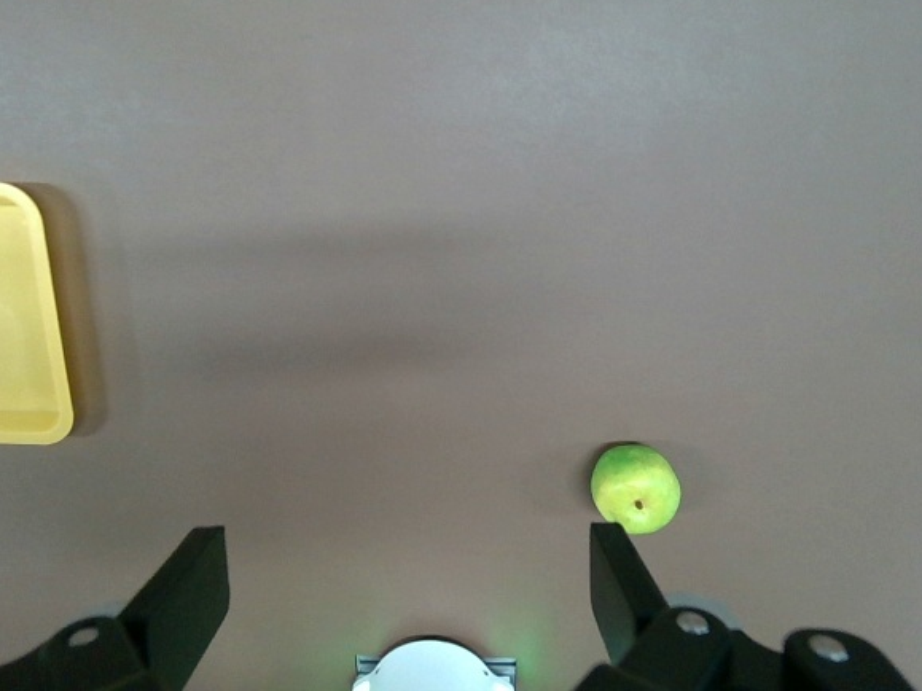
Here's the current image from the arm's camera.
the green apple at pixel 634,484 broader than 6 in no
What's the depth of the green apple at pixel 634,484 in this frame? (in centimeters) Depth: 57.3 cm.
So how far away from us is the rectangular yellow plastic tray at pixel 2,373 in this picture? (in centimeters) 63.8 cm.
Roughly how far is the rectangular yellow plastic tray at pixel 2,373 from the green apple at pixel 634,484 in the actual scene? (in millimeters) Around 650 mm, point to point.
